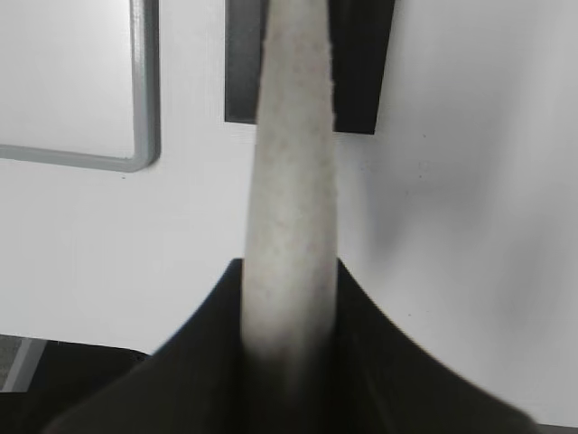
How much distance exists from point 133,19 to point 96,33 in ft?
0.067

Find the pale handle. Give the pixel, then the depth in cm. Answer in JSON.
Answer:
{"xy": [291, 181], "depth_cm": 7.8}

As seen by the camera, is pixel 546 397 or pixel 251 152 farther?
pixel 546 397

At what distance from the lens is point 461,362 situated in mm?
293

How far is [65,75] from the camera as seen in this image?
23.0 centimetres

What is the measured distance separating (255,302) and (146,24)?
7.33 inches

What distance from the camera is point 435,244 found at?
0.263m

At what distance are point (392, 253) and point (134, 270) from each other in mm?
161

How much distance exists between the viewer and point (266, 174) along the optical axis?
8.0cm

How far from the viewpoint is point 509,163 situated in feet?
0.794

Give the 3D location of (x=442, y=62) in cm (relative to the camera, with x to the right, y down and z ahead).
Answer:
(7.6, -6.9, 22.4)

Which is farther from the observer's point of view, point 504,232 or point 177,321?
point 177,321

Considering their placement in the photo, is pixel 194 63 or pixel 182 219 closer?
pixel 194 63

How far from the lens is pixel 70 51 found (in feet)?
0.740

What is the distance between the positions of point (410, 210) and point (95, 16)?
0.194m

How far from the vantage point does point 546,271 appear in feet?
0.872

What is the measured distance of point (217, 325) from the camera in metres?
0.085

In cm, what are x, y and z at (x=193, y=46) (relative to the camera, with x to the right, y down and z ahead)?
(-4.9, -7.8, 22.7)
